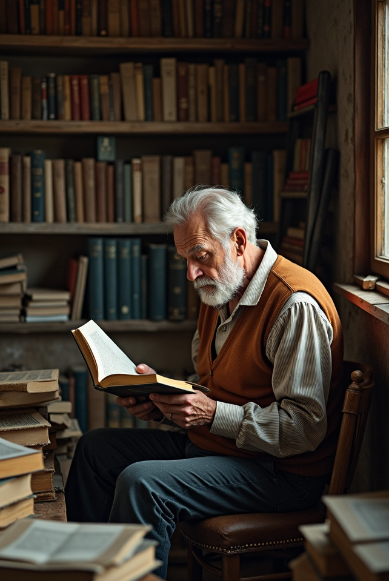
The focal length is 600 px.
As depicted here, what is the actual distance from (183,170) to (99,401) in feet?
3.94

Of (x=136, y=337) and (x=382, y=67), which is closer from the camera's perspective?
(x=382, y=67)

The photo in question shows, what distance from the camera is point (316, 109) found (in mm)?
2314

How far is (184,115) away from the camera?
112 inches

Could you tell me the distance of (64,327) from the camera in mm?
2870

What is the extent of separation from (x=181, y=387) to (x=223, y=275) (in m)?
0.42

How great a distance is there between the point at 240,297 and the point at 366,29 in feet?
3.40

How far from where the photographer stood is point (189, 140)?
3080mm

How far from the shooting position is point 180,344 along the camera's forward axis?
315cm

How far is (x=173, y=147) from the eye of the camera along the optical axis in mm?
3073

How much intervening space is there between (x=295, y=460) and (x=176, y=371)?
147cm

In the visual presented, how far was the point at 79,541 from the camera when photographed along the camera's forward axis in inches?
38.3

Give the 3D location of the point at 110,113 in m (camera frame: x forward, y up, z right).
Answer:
(2.82, 0.83, -0.40)

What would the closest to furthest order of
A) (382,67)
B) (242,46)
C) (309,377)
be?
(309,377) < (382,67) < (242,46)

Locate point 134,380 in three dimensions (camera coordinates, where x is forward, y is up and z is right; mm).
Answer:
(1528, -228, -152)

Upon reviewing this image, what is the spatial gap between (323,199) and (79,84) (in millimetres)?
1302

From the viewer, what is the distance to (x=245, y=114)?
2.84 meters

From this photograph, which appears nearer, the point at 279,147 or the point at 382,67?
the point at 382,67

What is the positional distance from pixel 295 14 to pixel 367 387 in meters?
1.96

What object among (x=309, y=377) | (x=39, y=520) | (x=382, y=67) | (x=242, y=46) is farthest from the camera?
(x=242, y=46)

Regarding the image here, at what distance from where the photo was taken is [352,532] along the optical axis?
88cm

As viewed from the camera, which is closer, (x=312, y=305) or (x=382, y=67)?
(x=312, y=305)

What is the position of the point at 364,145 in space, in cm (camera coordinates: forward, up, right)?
(208, 51, 59)
